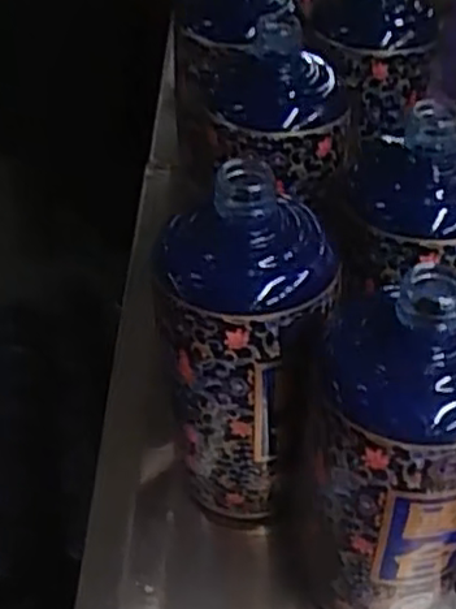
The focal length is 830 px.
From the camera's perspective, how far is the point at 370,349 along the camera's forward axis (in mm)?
312

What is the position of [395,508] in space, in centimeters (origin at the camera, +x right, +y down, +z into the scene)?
(6.5, 7.8, 31.1)

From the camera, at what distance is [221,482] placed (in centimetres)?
41.8

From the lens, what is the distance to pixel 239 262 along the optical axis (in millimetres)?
348

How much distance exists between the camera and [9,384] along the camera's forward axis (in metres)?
1.131

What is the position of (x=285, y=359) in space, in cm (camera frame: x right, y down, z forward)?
(2.5, 2.4, 35.7)

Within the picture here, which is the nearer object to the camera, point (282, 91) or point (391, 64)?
point (282, 91)

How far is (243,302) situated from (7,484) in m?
0.744

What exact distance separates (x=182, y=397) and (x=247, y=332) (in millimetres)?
64

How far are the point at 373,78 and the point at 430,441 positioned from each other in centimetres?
30.2

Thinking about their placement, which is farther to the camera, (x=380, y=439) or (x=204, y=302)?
(x=204, y=302)

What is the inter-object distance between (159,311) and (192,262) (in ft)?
0.085

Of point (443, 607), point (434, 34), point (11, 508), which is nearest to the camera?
point (443, 607)

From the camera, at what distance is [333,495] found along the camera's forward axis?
32.8cm

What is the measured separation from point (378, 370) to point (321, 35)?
28.9 centimetres

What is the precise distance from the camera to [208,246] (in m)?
0.361

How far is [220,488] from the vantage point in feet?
1.389

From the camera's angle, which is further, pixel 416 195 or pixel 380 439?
pixel 416 195

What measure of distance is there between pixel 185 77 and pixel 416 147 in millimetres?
215

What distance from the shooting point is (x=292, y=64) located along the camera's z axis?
18.02 inches

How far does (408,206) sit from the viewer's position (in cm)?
38.6

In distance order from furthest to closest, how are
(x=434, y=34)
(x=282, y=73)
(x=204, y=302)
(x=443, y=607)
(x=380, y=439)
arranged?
(x=434, y=34) > (x=282, y=73) > (x=443, y=607) > (x=204, y=302) > (x=380, y=439)

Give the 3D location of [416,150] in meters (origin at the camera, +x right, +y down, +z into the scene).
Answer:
(0.087, -0.069, 0.391)
